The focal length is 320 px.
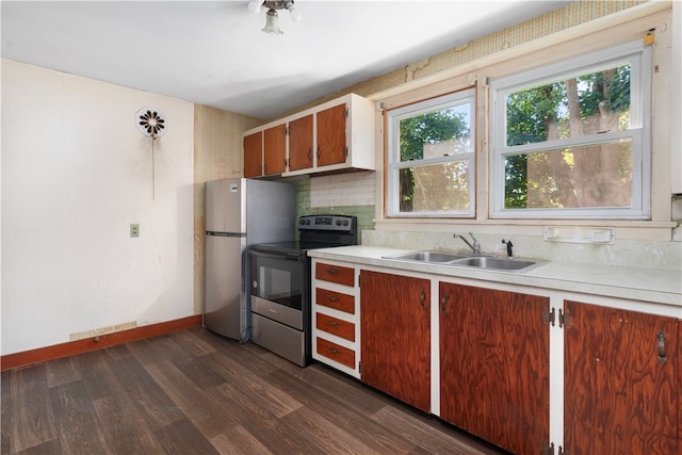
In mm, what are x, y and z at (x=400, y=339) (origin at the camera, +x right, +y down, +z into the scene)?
(367, 694, 1991)

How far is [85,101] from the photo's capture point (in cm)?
284

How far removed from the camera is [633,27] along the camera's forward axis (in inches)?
67.9

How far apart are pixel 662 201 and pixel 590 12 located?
3.61 feet

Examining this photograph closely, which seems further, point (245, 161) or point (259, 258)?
point (245, 161)

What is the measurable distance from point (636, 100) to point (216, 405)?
3047 millimetres

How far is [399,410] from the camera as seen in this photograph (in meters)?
1.97

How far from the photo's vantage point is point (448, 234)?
244 cm

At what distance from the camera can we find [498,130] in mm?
2275

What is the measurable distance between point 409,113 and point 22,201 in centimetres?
323

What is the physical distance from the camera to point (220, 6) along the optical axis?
1.92 meters

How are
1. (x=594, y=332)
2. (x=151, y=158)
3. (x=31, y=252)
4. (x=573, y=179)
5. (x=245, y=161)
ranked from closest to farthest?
(x=594, y=332) → (x=573, y=179) → (x=31, y=252) → (x=151, y=158) → (x=245, y=161)

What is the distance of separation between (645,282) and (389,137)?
2.08 meters

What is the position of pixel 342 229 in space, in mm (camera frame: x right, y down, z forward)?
(16, 21, 3121)

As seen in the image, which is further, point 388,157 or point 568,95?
point 388,157

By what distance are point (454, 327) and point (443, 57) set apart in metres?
1.96

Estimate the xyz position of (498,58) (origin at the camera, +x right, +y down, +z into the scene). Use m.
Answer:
(1.07, -1.15, 2.18)

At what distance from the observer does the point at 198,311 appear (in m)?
3.57

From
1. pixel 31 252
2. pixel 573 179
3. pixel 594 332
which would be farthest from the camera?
pixel 31 252

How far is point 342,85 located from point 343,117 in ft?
1.75

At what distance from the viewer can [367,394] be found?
2154mm

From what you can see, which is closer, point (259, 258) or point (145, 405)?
point (145, 405)

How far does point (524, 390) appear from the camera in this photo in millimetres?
1494
